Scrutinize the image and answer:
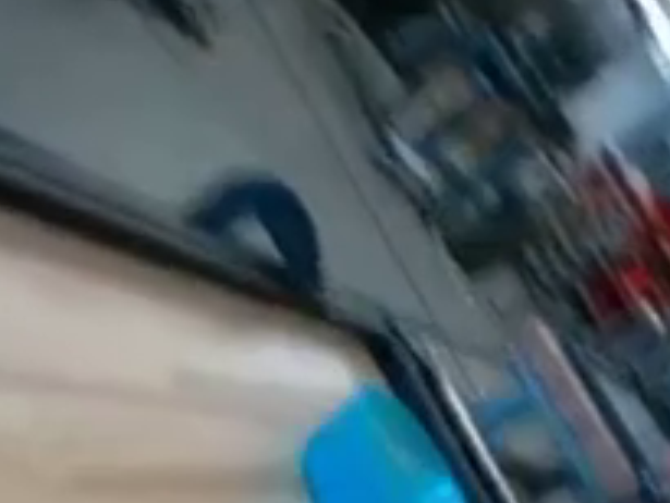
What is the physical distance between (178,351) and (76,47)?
295.0 cm

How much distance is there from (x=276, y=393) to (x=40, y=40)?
276.7 cm

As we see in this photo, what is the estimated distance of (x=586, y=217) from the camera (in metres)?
4.48

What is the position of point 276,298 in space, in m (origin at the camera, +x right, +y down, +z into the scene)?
(-0.035, 0.030, 0.651)

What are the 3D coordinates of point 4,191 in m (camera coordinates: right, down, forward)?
(-0.135, -0.023, 0.448)

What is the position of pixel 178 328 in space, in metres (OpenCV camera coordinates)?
(-0.072, 0.037, 0.498)

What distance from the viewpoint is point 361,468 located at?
535mm

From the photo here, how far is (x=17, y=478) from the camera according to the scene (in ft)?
1.10

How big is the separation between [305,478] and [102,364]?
0.461ft

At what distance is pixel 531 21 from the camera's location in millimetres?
4638

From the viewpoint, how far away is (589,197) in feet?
14.70

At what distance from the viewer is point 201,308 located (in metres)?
0.54

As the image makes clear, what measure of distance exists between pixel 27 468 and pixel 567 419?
1775 millimetres

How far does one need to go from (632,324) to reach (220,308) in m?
3.97

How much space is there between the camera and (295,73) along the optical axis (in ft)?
16.21

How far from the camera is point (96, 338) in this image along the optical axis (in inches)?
16.91

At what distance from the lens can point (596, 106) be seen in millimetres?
4511
